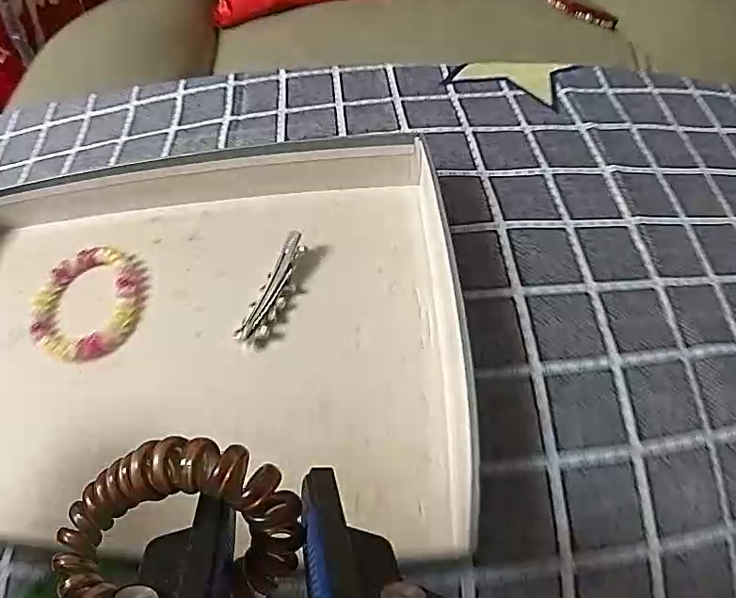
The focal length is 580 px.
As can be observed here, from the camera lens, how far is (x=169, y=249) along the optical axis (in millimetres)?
299

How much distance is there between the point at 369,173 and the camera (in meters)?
0.31

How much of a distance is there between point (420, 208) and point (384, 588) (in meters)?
0.25

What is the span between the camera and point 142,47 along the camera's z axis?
610 millimetres

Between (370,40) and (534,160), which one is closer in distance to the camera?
(534,160)

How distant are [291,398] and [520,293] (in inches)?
4.73

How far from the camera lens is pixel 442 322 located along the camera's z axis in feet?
0.85

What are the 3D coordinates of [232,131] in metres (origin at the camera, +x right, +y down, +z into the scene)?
(-0.088, -0.113, 0.369)

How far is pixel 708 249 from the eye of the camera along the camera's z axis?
0.29 m

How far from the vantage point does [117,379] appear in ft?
0.82

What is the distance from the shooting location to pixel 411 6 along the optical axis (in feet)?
2.17

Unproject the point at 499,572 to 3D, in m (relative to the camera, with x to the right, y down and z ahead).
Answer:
(0.053, 0.100, 0.197)

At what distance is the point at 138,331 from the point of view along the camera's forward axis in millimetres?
267

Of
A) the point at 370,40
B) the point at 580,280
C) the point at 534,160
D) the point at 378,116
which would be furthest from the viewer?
the point at 370,40

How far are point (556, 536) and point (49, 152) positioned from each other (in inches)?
16.39

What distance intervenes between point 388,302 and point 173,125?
0.22m

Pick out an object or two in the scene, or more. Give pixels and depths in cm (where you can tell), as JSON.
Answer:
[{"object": "brown spiral hair tie", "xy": [166, 502]}, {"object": "pink-and-yellow spiral hair tie", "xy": [90, 304]}, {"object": "silver hair clip", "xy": [274, 297], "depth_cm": 26.8}, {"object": "cream tray", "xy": [429, 304], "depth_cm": 27.1}]

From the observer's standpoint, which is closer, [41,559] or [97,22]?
[41,559]
